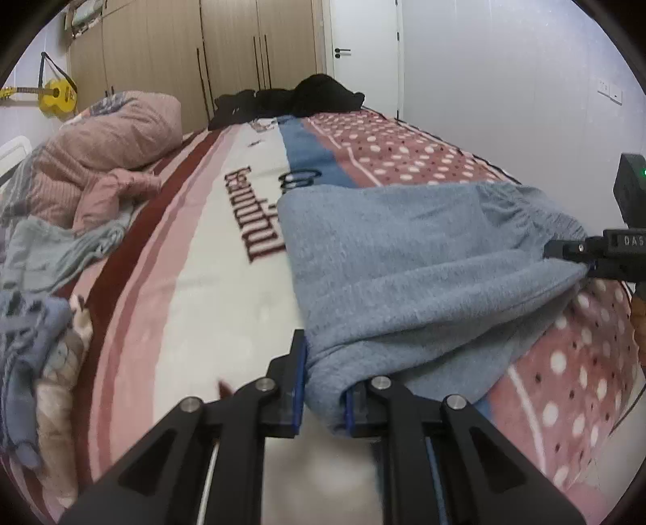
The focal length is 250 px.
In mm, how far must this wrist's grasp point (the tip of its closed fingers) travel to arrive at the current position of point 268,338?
51

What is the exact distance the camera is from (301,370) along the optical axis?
0.281 feet

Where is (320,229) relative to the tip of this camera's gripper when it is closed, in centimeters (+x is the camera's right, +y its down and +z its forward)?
(0.0, -6.6, 5.4)

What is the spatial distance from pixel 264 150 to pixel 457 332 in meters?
0.52

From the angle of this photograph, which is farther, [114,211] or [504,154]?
[504,154]

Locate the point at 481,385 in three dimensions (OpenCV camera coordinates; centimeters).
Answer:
(9.5, 6.7, 11.2)

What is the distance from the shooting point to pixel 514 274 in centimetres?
12.3

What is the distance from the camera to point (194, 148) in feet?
2.16

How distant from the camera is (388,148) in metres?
0.42

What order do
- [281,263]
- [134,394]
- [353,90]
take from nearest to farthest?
[134,394] < [281,263] < [353,90]

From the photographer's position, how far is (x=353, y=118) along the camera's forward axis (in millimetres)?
679

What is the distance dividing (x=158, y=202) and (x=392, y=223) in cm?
40.9

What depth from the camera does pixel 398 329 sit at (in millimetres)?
101

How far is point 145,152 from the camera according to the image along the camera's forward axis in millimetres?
574

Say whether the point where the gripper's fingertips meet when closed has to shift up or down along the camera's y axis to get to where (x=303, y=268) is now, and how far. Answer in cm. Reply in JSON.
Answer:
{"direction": "up", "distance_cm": 3.6}

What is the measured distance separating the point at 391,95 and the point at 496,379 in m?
2.93

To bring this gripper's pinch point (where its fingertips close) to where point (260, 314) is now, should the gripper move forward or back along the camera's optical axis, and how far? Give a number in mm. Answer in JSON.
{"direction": "forward", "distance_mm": 49}

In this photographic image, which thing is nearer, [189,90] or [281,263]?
[281,263]

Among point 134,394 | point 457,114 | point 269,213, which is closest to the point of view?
point 134,394

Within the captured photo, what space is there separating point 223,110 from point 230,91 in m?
0.87

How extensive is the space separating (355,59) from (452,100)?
1076 millimetres

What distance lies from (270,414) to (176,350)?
0.13 metres

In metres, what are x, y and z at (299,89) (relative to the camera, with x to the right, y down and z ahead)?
(-0.083, -0.699, 0.761)

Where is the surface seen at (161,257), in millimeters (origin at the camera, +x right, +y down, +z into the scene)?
(-184, -16, 243)

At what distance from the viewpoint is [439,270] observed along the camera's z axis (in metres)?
0.13

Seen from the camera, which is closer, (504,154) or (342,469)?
(342,469)

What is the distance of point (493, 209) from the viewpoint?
202mm
